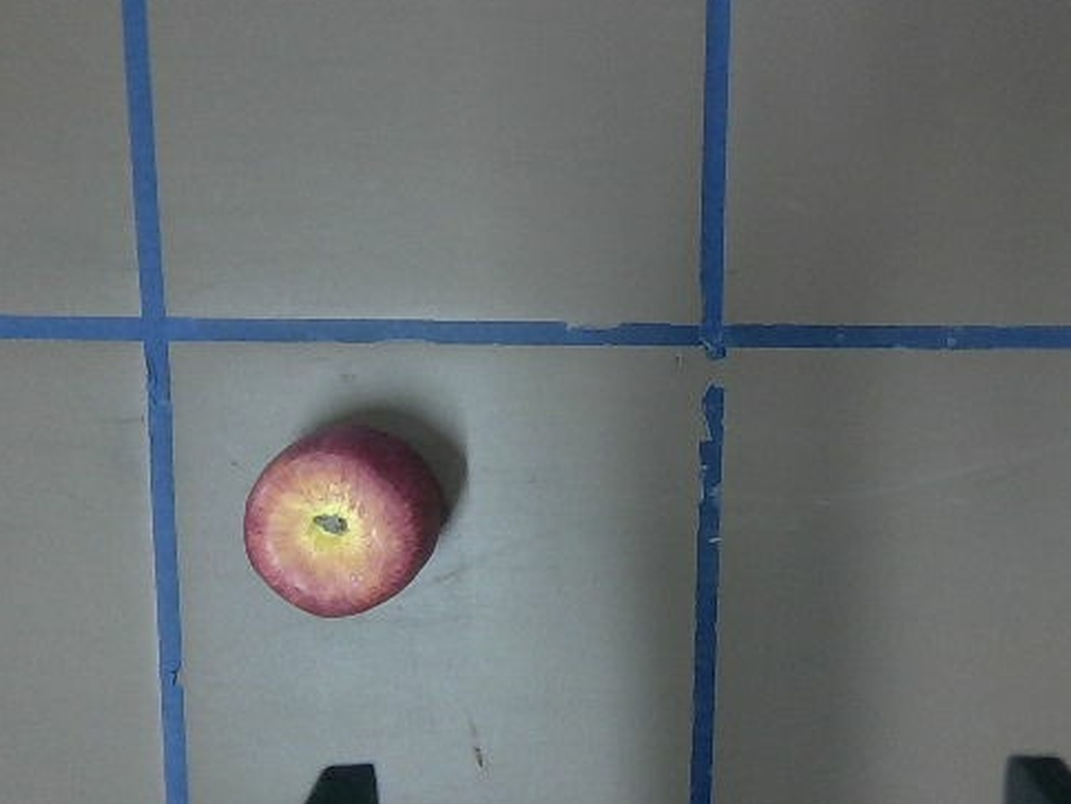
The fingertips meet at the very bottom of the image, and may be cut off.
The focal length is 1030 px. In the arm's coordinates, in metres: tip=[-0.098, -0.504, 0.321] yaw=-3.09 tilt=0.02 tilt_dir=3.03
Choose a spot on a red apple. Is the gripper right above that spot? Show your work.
Red apple: at (346, 503)
Going straight down, the gripper lands at: (623, 467)
Offset right in the image ~ -0.107 m
Offset up in the image ~ 0.000 m
Image right, in the arm's axes = (cos(yaw), sin(yaw)) = (cos(-3.09), sin(-3.09)) = (-0.999, -0.052)
Image up, in the arm's axes = (-sin(yaw), cos(yaw)) = (0.052, -0.999)
Move = offset right * image right + offset up * image up = -0.107 * (-0.999, -0.052) + 0.000 * (0.052, -0.999) = (0.107, 0.006) m
Goal = tip + move = (-0.098, -0.504) + (0.107, 0.006) = (0.009, -0.498) m
Distance to move = sqrt(0.107**2 + 0.006**2) = 0.107 m
Lined up (within 0.02 m)? 0.107 >= 0.02, so no
